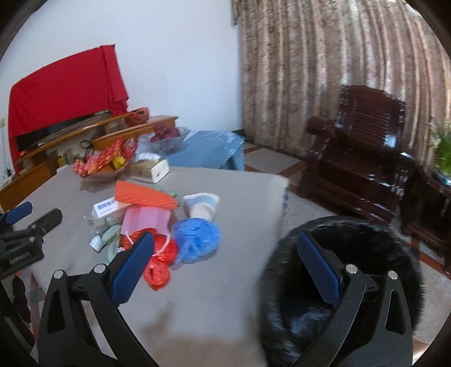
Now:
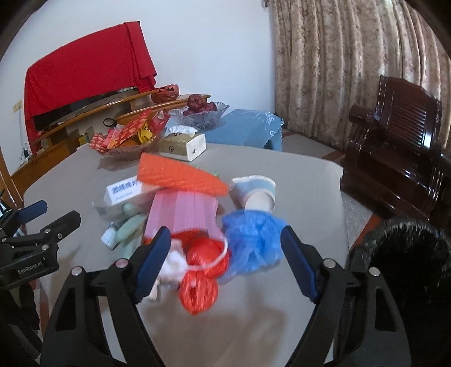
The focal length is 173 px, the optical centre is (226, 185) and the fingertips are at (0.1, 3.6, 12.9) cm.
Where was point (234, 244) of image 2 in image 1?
[180, 241]
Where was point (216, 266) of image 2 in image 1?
[164, 254]
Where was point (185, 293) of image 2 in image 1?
[146, 271]
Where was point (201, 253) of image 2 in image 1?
[156, 246]
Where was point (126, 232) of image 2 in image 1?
[108, 236]
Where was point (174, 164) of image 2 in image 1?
[138, 187]
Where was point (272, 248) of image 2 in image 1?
[204, 242]
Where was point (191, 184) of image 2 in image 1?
[151, 201]
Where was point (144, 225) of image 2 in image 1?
[120, 231]
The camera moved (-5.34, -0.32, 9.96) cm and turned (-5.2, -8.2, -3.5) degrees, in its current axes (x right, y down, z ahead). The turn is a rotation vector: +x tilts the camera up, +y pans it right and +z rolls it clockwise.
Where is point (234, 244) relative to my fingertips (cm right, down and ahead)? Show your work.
Match in image 1: (180, 241)
Lens distortion: too large to triangulate
Depth by eye ≈ 19.7 cm
Right of the camera ≈ 1.0 cm
Down from the camera ≈ 7.0 cm
From the fingertips = (right, down, depth) − fingertips = (1.0, 7.0, 19.7) − (0.1, 3.6, 12.9) = (0.9, 3.4, 6.8) cm
Between the fingers? no
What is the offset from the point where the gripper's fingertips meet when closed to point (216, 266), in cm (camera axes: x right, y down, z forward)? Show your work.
Match in image 1: (164, 254)
Lens distortion: too large to triangulate
Depth by eye ≈ 16.9 cm
Right of the camera ≈ -1.1 cm
Down from the camera ≈ 8.7 cm
From the fingertips = (right, down, depth) − fingertips = (-1.1, 8.7, 16.9) − (0.1, 3.6, 12.9) = (-1.2, 5.1, 4.0) cm
Between the fingers? no
